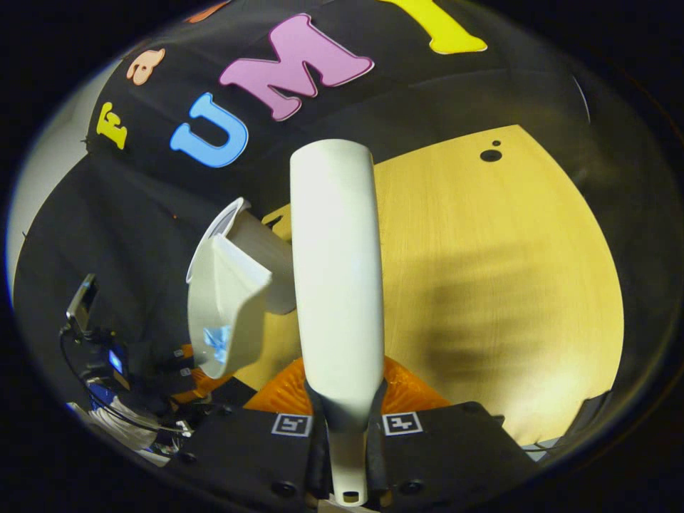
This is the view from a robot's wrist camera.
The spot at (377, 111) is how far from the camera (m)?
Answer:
around 0.567 m
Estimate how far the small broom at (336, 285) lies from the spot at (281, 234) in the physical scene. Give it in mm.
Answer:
around 760 mm
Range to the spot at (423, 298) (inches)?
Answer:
around 14.2 in
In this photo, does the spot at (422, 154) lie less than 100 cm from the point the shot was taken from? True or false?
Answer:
true
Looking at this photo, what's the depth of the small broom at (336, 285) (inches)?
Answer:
around 3.8 in
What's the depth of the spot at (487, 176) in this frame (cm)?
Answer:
around 41.5 cm
